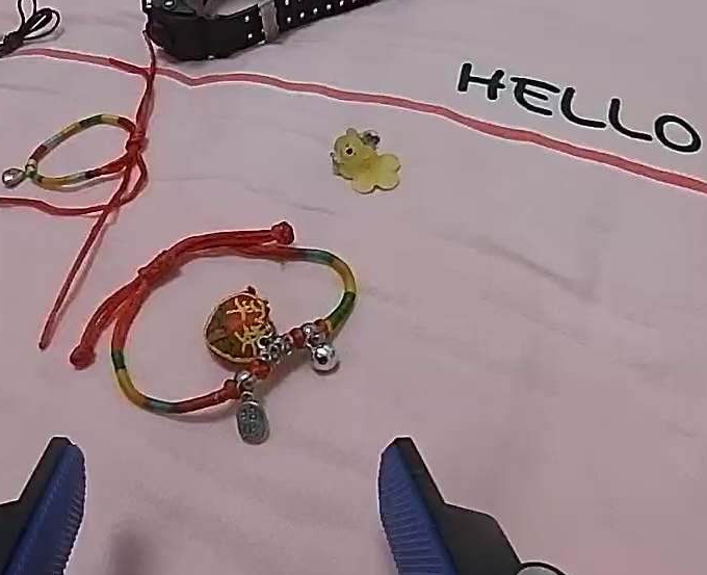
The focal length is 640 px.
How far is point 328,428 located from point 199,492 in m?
0.036

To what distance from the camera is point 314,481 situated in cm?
14.8

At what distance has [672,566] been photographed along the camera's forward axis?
0.133 m

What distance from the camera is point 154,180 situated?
0.720ft

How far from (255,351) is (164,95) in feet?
0.474

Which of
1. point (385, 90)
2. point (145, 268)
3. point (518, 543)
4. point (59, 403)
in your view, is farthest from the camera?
point (385, 90)

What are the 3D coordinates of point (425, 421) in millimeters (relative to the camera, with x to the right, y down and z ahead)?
(19, 33, 159)

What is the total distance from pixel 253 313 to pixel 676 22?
27.2 cm

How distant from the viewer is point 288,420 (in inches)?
6.25

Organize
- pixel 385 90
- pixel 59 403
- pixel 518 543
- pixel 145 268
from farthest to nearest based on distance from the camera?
pixel 385 90 → pixel 145 268 → pixel 59 403 → pixel 518 543

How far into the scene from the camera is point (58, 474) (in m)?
0.100

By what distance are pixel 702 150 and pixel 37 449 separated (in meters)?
0.254

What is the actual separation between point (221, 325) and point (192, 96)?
0.419 feet

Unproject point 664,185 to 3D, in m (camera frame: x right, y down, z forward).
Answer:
(0.114, -0.037, 0.211)

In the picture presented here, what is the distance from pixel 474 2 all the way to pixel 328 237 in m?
0.169

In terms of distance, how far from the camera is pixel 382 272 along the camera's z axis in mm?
189

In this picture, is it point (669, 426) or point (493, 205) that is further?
point (493, 205)

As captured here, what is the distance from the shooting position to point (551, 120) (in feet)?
0.761

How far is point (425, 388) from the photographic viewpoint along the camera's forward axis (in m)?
0.165

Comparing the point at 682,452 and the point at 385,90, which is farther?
the point at 385,90

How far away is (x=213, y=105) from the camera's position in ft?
0.814

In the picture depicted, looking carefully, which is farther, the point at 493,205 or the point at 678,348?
the point at 493,205

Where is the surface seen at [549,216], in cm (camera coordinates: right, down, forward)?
(6.5, -2.3, 20.2)
